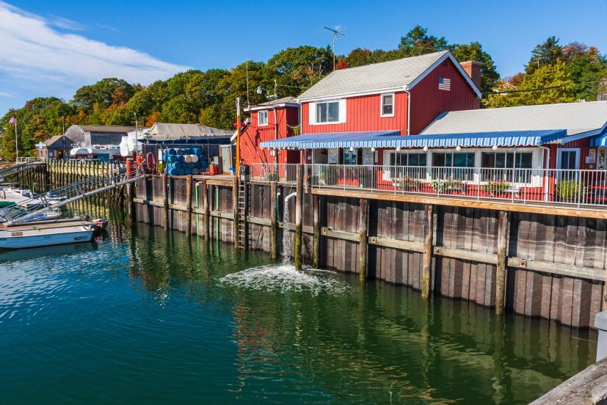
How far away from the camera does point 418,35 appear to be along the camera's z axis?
247 feet

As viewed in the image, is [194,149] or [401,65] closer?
[401,65]

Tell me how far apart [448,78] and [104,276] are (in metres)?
22.7

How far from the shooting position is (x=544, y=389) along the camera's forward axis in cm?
1276

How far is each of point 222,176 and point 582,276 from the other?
28722mm

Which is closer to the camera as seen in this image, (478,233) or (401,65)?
(478,233)

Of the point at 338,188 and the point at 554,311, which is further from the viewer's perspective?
the point at 338,188

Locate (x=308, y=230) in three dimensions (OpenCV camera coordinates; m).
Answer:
(0.27, 1.48, 24.38)

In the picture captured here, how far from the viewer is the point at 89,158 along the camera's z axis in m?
74.3

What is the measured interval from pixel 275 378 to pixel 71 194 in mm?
53349

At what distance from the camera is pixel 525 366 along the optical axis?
46.2 ft

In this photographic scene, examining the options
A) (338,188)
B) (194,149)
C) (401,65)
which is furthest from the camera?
(194,149)

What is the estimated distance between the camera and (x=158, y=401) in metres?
12.3

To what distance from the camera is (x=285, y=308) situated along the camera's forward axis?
62.6ft

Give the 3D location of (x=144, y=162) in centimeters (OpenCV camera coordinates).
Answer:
(-1316, -332, 3858)

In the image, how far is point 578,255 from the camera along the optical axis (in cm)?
1539

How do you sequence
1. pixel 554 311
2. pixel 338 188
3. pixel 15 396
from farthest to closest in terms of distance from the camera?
pixel 338 188 → pixel 554 311 → pixel 15 396

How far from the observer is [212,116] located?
255 ft

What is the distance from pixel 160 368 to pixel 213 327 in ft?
10.9

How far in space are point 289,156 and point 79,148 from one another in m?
47.5

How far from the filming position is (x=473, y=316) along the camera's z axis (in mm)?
17434

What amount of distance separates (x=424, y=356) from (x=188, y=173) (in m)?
29.0

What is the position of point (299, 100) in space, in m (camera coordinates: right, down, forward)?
(-0.25, -6.86, 31.16)
